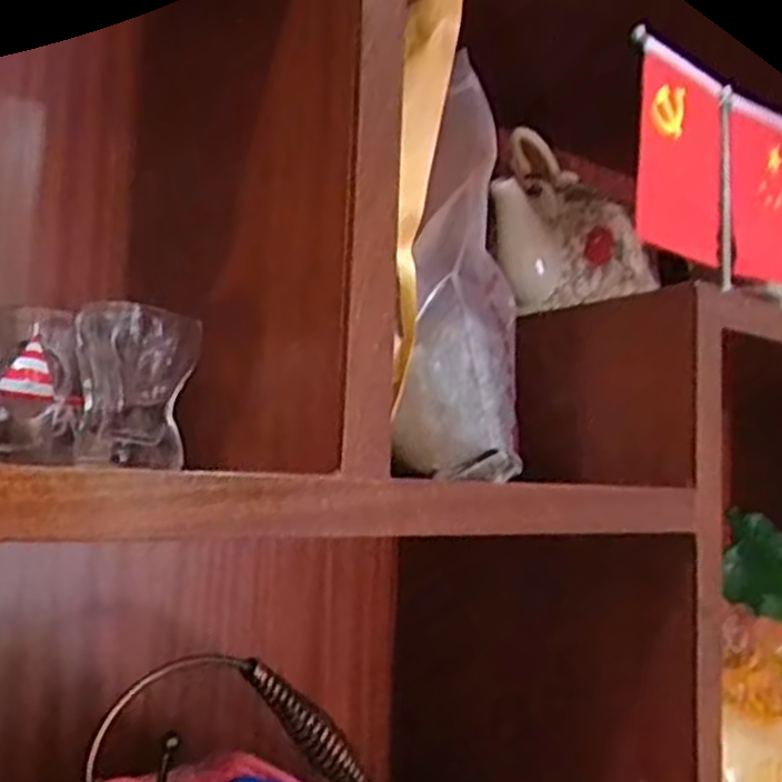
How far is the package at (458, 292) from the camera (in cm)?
44.2
